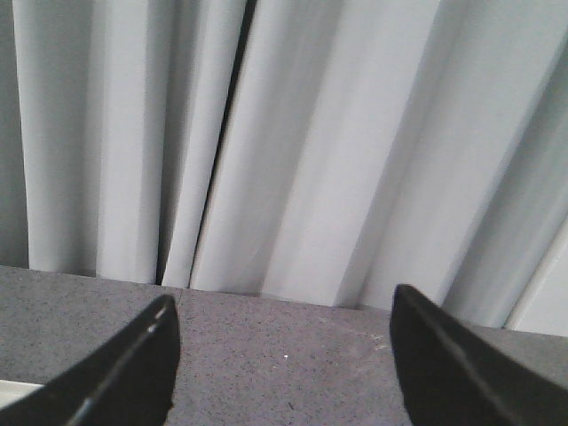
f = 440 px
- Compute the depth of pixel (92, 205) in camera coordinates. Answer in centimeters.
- 65.1 cm.
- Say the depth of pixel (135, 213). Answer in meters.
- 0.614 m.
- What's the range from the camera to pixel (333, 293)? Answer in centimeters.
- 70.4 cm.
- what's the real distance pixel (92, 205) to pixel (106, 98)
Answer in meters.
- 0.176 m.
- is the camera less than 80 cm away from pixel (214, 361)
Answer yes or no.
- Yes.
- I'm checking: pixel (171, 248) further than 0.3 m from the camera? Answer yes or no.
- Yes.
